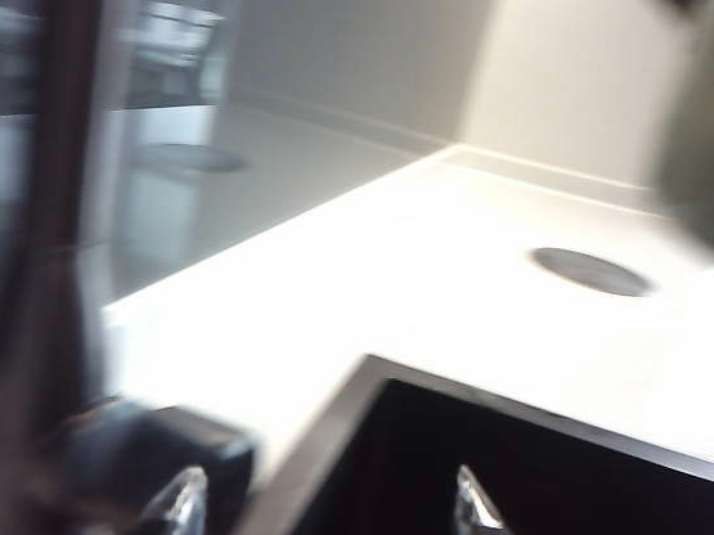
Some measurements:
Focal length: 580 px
Q: Please report the left/right offset of the basin at (517, 490) from the gripper. A rough figure will do. Tell me briefly.
A: 98 millimetres to the right, roughly.
Q: What is the remaining forward travel for the fingers to reach the basin at (517, 490)? A rough figure will do. Tell me briefly.
A: 212 millimetres or so.
